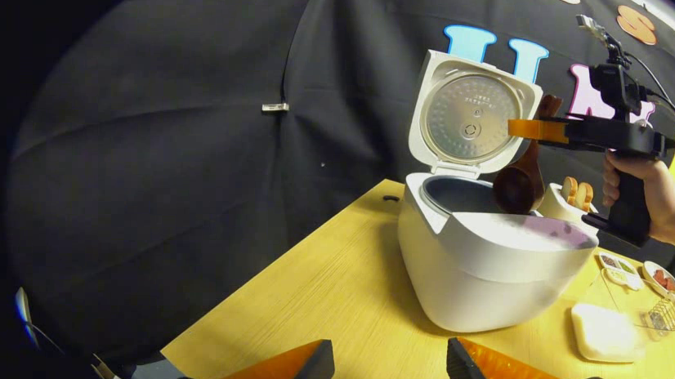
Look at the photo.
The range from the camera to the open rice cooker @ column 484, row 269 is two hundred seventeen millimetres.
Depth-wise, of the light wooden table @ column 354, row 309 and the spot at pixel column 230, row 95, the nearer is the light wooden table @ column 354, row 309.
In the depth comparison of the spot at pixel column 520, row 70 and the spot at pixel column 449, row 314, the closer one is the spot at pixel column 449, row 314.
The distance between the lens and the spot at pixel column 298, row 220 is nine hundred seventy-two millimetres.
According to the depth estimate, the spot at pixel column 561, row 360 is one hundred ninety-one millimetres from the camera.
